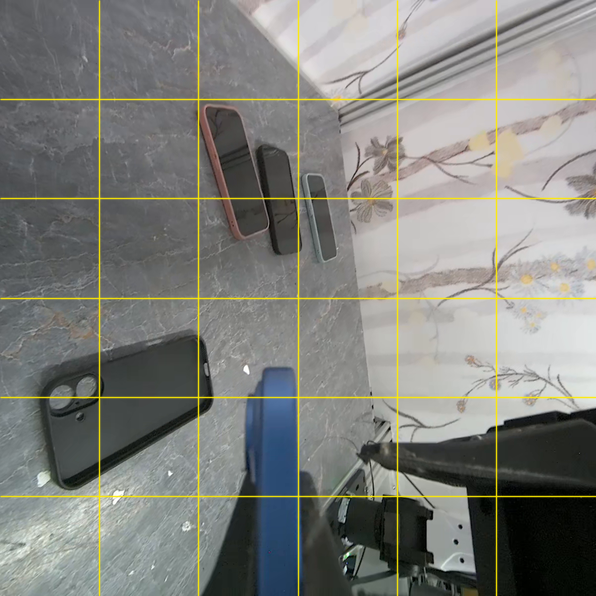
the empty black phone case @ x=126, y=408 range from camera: 27 cm.
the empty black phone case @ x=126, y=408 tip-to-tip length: 15 cm.
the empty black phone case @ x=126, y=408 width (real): 8 cm.
